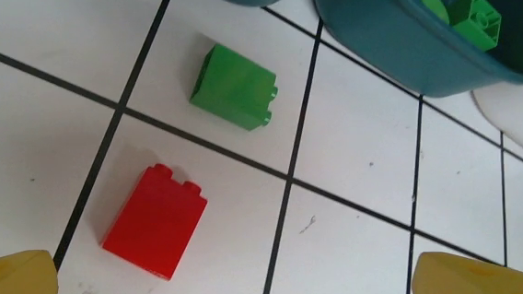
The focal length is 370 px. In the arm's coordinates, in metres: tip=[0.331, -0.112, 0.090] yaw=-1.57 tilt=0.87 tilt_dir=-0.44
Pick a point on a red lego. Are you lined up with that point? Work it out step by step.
Red lego: pixel (152, 230)
Going straight down, the gripper lands at: (160, 261)
Gap right in the picture ≈ -0.004 m
Gap up in the picture ≈ 0.012 m
Picture right, in the arm's axes = (cos(yaw), sin(yaw)) = (cos(-1.57), sin(-1.57)) = (0.001, -1.000)
Picture up, in the arm's axes = (-sin(yaw), cos(yaw)) = (1.000, 0.001)
Move = gap right · picture right + gap up · picture up = -0.004 · (0.001, -1.000) + 0.012 · (1.000, 0.001) = (0.012, 0.004) m
Target = tip + move = (0.331, -0.112) + (0.012, 0.004) = (0.343, -0.108) m
Length of the move = √(0.012² + 0.004²) = 0.013 m
Lined up (within 0.02 m)? 0.013 < 0.02, so yes
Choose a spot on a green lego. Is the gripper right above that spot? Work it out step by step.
Green lego: pixel (234, 88)
Going straight down, the gripper lands at: (160, 261)
Gap right in the picture ≈ 0.033 m
Gap up in the picture ≈ 0.084 m
Picture right, in the arm's axes = (cos(yaw), sin(yaw)) = (cos(-1.57), sin(-1.57)) = (0.001, -1.000)
Picture up, in the arm's axes = (-sin(yaw), cos(yaw)) = (1.000, 0.001)
Move = gap right · picture right + gap up · picture up = 0.033 · (0.001, -1.000) + 0.084 · (1.000, 0.001) = (0.084, -0.033) m
Target = tip + move = (0.331, -0.112) + (0.084, -0.033) = (0.415, -0.145) m
Length of the move = √(0.084² + (-0.033)²) = 0.090 m
Lined up (within 0.02 m)? 0.090 ≥ 0.02, so no
